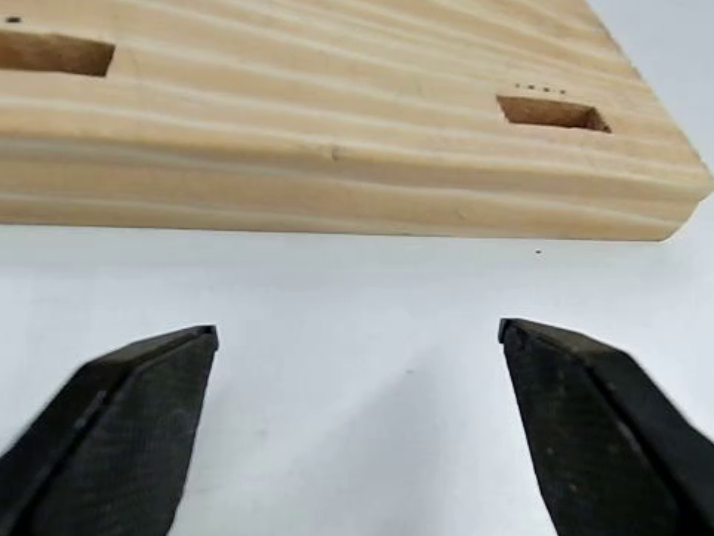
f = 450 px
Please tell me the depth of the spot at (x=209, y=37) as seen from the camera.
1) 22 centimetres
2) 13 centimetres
2
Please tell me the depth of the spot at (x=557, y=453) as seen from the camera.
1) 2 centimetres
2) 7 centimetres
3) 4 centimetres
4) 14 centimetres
2
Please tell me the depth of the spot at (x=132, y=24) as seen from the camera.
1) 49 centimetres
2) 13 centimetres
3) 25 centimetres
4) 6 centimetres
2
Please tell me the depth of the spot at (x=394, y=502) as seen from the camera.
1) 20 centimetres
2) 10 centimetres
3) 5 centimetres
2
